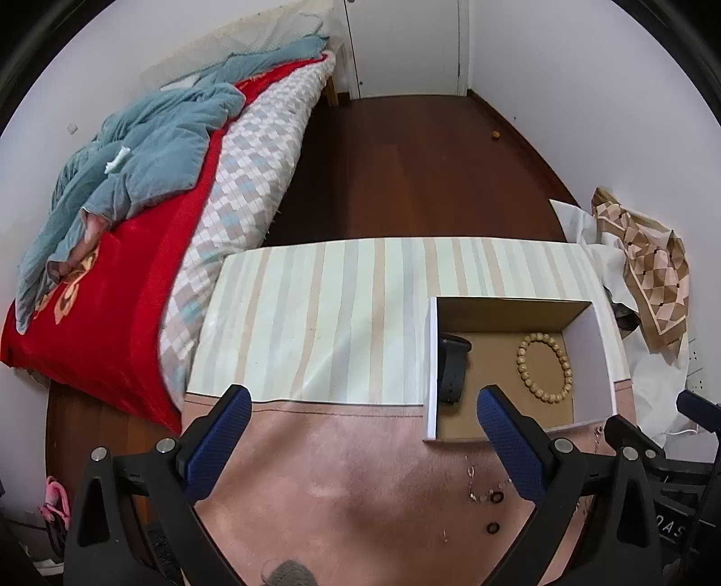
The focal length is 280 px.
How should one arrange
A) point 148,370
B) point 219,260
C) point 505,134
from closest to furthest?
point 148,370 < point 219,260 < point 505,134

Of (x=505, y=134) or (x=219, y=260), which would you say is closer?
(x=219, y=260)

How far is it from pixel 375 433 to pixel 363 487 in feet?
0.186

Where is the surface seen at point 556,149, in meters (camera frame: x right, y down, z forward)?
(0.904, -0.727, 0.894)

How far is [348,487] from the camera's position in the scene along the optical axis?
8.80 inches

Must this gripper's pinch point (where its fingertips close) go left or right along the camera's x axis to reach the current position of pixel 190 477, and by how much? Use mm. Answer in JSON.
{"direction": "left", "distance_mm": 48}

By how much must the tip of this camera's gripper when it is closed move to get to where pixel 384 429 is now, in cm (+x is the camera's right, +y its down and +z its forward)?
(2.2, 8.5, 11.8)

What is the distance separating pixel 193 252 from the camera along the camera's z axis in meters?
0.355

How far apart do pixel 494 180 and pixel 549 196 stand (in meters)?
0.288

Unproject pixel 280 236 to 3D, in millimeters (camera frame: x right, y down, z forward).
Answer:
(-317, -270, 1015)

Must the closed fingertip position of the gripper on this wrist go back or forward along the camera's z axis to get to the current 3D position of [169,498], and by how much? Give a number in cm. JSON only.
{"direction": "back", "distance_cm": 8.9}

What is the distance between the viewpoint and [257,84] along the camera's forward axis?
0.800m

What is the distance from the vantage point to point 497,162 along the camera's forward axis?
1.143 metres

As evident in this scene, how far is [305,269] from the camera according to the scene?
353 millimetres

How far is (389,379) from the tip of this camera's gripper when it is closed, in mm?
150

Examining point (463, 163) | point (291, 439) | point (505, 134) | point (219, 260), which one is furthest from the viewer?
point (505, 134)

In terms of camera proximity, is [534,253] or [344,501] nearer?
[344,501]

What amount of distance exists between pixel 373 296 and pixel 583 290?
0.964 ft

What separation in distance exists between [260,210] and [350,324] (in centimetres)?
29.4

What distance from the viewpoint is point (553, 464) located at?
0.183 feet

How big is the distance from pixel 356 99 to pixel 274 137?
166.5 centimetres

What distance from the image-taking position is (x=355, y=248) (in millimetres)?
361

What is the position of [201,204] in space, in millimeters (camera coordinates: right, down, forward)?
(-288, -182, 410)

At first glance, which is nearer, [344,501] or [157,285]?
[344,501]

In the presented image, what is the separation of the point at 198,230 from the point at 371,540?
48.1 cm

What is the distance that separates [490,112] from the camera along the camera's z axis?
4.596 feet

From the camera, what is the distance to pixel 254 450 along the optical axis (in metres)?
0.239
